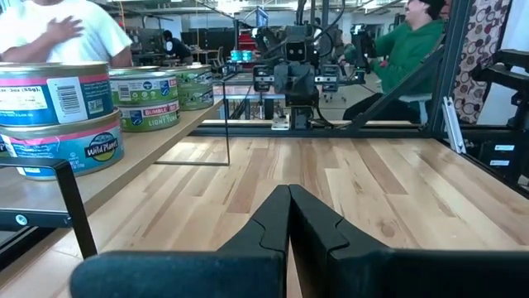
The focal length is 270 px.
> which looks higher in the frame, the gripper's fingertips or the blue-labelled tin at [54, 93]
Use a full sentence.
In the frame, the blue-labelled tin at [54, 93] appears higher than the gripper's fingertips.
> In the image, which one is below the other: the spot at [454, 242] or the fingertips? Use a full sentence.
The spot at [454, 242] appears below the fingertips in the image.
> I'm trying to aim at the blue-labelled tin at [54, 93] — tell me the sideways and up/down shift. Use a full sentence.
The alignment correction needed for the blue-labelled tin at [54, 93] in the tool frame is 16.0 cm to the left and 3.0 cm up.
